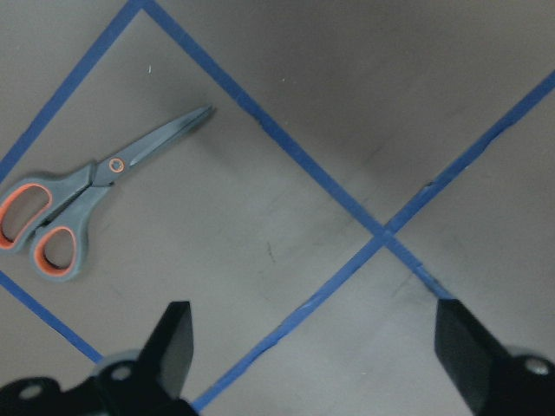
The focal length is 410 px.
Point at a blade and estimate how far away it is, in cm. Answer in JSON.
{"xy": [143, 147], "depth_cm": 29.0}
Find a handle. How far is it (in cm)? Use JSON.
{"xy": [72, 221], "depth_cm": 29.4}
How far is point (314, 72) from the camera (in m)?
0.277
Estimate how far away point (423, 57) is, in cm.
27.4
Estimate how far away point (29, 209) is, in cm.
30.0
